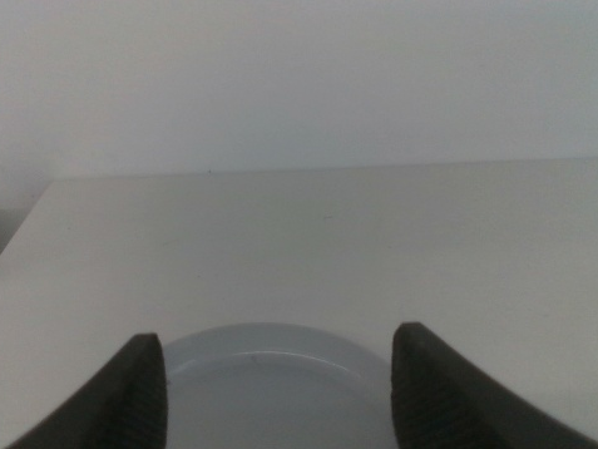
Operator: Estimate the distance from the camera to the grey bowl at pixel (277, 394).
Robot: Estimated at 0.344 meters.
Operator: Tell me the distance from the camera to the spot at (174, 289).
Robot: The depth is 0.437 meters.
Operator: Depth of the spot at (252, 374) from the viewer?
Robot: 0.356 meters from the camera.
